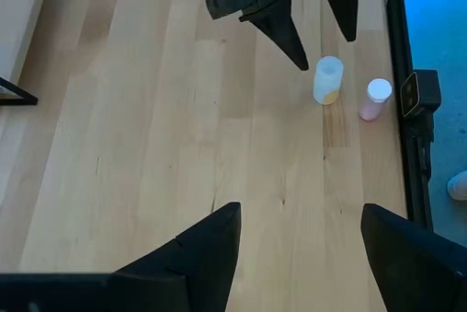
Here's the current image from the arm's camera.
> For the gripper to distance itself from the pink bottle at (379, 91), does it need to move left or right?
left
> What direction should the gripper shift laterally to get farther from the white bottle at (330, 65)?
left
